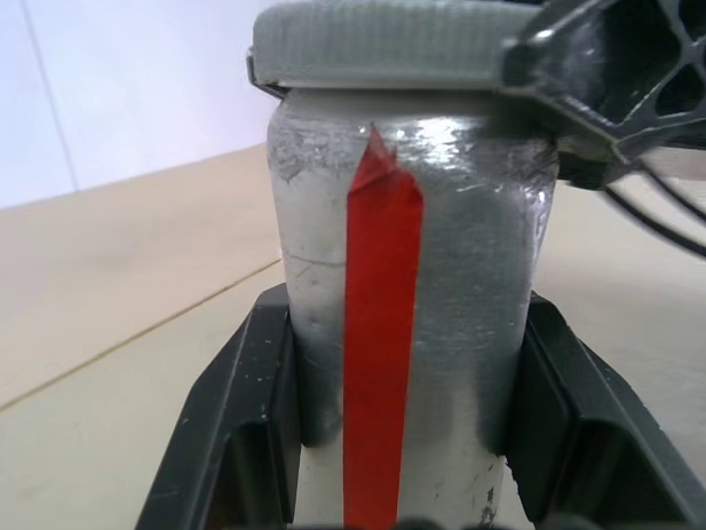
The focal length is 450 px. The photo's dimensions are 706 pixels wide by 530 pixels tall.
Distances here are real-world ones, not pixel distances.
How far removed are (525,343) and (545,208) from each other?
2.2cm

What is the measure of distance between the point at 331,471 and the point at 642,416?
1.95 inches

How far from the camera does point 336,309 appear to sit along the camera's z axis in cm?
6.6

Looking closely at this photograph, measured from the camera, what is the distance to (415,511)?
7.6 centimetres

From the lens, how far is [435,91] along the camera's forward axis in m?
0.057

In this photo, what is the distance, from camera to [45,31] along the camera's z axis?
0.558 m

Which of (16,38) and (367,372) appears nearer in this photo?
(367,372)

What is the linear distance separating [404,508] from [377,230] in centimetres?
4.9

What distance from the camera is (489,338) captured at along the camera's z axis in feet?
0.214

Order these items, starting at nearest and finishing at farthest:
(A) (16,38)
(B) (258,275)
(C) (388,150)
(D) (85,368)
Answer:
(C) (388,150), (D) (85,368), (B) (258,275), (A) (16,38)

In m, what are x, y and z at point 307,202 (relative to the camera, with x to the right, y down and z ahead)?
(-0.006, -0.009, 0.062)

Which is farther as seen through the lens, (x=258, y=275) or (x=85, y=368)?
(x=258, y=275)

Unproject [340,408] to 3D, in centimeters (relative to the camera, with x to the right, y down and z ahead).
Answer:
(-0.2, 2.3, 7.2)

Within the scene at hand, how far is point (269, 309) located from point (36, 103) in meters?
0.653

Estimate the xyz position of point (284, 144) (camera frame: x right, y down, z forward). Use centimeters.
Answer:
(-1.0, -1.7, 6.3)

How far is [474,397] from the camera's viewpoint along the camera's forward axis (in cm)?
6.9

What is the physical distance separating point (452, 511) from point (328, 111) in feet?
0.229

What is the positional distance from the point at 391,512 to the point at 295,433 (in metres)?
0.020

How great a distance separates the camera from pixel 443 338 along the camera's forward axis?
2.50 inches

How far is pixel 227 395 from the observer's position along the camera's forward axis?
6.2 cm

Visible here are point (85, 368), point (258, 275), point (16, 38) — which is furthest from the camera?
point (16, 38)

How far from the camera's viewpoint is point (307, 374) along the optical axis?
7.5cm

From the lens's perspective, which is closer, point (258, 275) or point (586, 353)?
point (586, 353)
